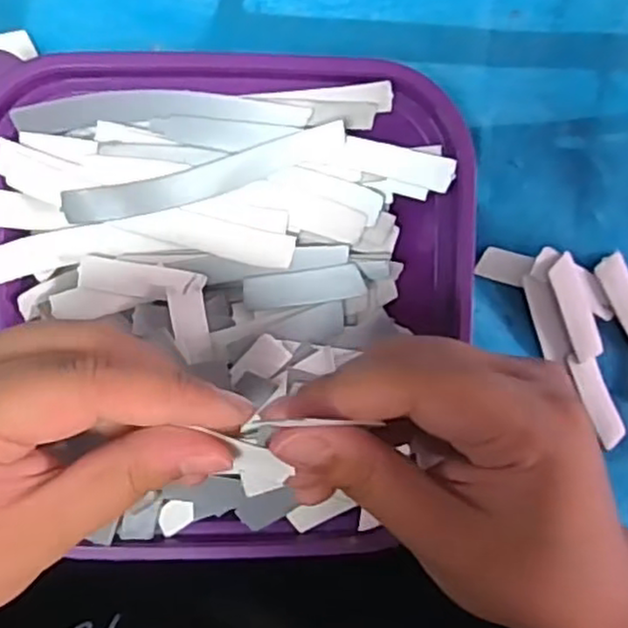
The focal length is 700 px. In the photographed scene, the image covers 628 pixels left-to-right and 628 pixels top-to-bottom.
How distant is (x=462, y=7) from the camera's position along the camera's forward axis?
0.300 meters

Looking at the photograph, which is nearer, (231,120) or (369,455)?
(369,455)

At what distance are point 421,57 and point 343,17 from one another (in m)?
0.036

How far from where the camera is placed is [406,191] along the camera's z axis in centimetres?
26.9

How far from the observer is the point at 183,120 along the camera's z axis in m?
0.258

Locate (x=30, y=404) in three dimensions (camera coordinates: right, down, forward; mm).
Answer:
(-66, 21, 156)

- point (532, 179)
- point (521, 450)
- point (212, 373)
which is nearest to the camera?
point (521, 450)

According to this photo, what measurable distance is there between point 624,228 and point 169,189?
196mm

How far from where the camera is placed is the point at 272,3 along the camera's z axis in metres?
0.290

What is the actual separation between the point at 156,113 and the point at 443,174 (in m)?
0.107

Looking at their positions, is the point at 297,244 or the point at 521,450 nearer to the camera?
the point at 521,450

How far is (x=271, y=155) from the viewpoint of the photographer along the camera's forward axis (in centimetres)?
25.9

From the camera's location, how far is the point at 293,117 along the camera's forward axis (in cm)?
26.1

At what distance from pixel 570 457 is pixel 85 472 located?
0.407 feet

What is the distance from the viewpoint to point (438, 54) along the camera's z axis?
30.1 cm

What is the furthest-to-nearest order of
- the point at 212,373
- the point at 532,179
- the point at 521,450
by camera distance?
the point at 532,179 → the point at 212,373 → the point at 521,450

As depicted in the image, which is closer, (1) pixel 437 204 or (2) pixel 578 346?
(1) pixel 437 204

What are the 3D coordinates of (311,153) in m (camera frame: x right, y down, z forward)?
(-0.001, -0.058, 0.261)

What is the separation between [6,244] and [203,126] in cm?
8.4

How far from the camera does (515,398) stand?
180 millimetres

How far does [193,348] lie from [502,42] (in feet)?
0.591

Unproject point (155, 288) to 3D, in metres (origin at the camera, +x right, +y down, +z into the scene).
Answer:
(-0.061, -0.010, 0.265)

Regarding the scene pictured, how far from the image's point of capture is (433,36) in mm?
300
